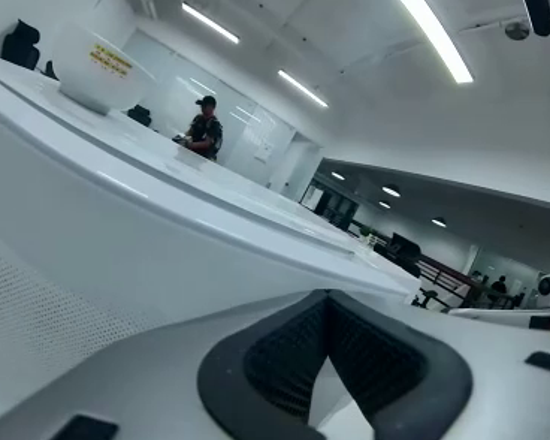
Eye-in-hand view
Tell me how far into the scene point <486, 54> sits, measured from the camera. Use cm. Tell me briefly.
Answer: From where the picture was taken, point <486, 54> is about 153 cm away.
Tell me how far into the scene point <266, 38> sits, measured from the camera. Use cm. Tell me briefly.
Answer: From where the picture was taken, point <266, 38> is about 403 cm away.
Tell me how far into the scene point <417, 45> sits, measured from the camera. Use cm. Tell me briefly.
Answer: From where the picture was taken, point <417, 45> is about 214 cm away.
